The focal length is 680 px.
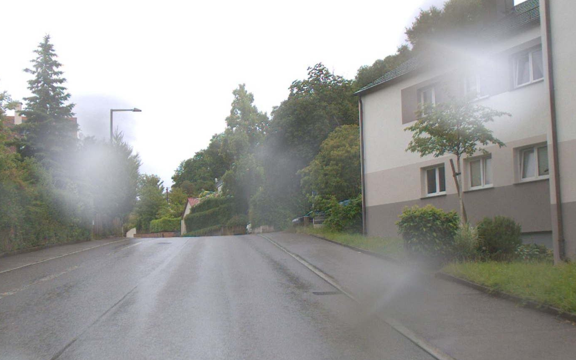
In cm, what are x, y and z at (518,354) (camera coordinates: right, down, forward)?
(228, 165, 677)

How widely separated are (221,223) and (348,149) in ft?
143

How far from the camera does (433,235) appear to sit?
51.8ft

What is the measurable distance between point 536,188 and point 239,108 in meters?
58.0

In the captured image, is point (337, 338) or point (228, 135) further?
point (228, 135)

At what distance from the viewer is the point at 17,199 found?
21.8 meters

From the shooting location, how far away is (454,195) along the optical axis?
2334 centimetres

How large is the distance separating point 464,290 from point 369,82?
17.7 metres

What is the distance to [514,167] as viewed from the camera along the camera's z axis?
20.8 metres

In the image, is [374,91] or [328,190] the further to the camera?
[328,190]

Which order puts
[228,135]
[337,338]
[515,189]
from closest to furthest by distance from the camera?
[337,338], [515,189], [228,135]

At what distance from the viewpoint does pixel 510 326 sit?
8232 mm

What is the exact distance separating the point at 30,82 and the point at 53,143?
303cm

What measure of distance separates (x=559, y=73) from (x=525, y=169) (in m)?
5.65

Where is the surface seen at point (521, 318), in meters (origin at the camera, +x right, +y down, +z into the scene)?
(2.94, 1.67, 8.64)

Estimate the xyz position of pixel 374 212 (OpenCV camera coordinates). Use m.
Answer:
(3.42, 1.22, 27.12)

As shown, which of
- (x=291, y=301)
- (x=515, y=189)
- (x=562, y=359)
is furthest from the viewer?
(x=515, y=189)

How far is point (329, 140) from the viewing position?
37.0 meters

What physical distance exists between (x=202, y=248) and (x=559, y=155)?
14.4 m

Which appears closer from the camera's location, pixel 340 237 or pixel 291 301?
pixel 291 301

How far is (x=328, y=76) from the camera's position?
141ft

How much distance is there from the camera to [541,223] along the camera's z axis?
20.2 meters

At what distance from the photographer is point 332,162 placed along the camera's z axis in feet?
112
